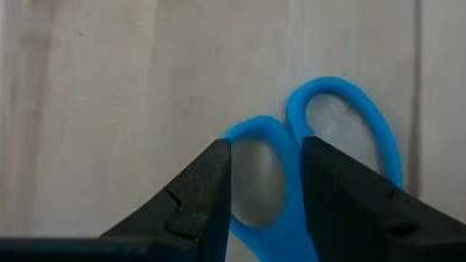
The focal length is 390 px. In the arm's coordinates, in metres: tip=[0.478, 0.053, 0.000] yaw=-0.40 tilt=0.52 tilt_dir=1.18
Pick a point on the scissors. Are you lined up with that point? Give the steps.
Scissors: at (265, 225)
Going straight down, the gripper lands at: (263, 154)
Gap right in the picture ≈ 0.000 m
Gap up in the picture ≈ -0.021 m
Picture right, in the arm's axes = (cos(yaw), sin(yaw)) = (cos(-0.40), sin(-0.40)) = (0.921, -0.389)
Picture up, in the arm's axes = (-sin(yaw), cos(yaw)) = (0.389, 0.921)
Move = gap right · picture right + gap up · picture up = 0.000 · (0.921, -0.389) + (-0.021) · (0.389, 0.921) = (-0.008, -0.019) m
New position = tip + move = (0.478, 0.053) + (-0.008, -0.019) = (0.470, 0.034) m
Distance to move = √((-0.008)² + (-0.019)²) = 0.021 m
Lined up (within 0.02 m)? 0.021 ≥ 0.02, so no
